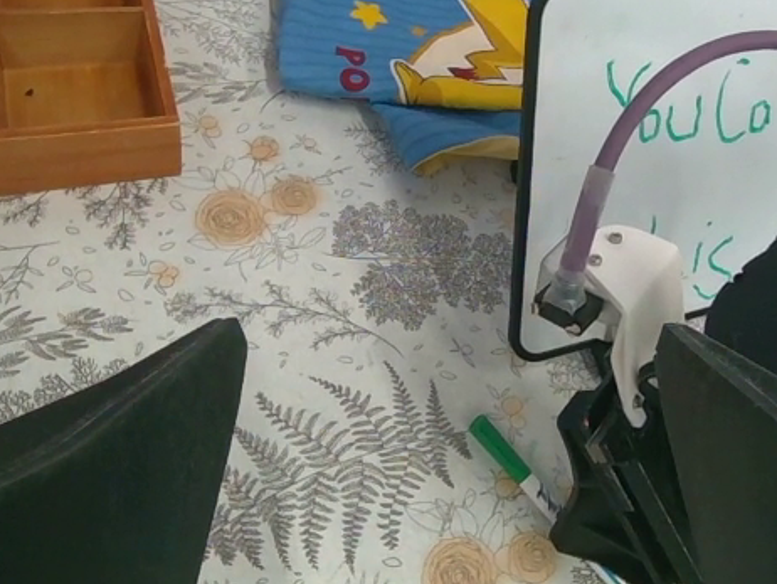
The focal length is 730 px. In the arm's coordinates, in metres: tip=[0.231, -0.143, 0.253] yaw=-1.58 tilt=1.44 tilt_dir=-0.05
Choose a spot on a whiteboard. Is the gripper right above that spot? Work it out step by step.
Whiteboard: at (766, 148)
Spot straight below the gripper: (317, 550)
Offset right in the image ≈ 0.226 m
Offset up in the image ≈ 0.213 m
Image right, in the arm's axes = (cos(yaw), sin(yaw)) = (cos(-1.58), sin(-1.58)) = (-0.009, -1.000)
Image up, in the arm's axes = (-sin(yaw), cos(yaw)) = (1.000, -0.009)
Move = offset right * image right + offset up * image up = 0.226 * (-0.009, -1.000) + 0.213 * (1.000, -0.009) = (0.211, -0.228) m
Goal = tip + move = (0.231, -0.143) + (0.211, -0.228) = (0.442, -0.371) m
Distance to move = sqrt(0.211^2 + (-0.228)^2) = 0.311 m
Lined up (within 0.02 m)? 0.311 >= 0.02, so no
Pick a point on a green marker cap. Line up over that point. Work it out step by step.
Green marker cap: at (483, 430)
Spot straight below the gripper: (317, 550)
Offset right in the image ≈ 0.082 m
Offset up in the image ≈ 0.065 m
Image right, in the arm's axes = (cos(yaw), sin(yaw)) = (cos(-1.58), sin(-1.58)) = (-0.009, -1.000)
Image up, in the arm's axes = (-sin(yaw), cos(yaw)) = (1.000, -0.009)
Move = offset right * image right + offset up * image up = 0.082 * (-0.009, -1.000) + 0.065 * (1.000, -0.009) = (0.064, -0.083) m
Goal = tip + move = (0.231, -0.143) + (0.064, -0.083) = (0.295, -0.226) m
Distance to move = sqrt(0.064^2 + (-0.083)^2) = 0.105 m
Already lined up (within 0.02 m)? 0.105 >= 0.02, so no
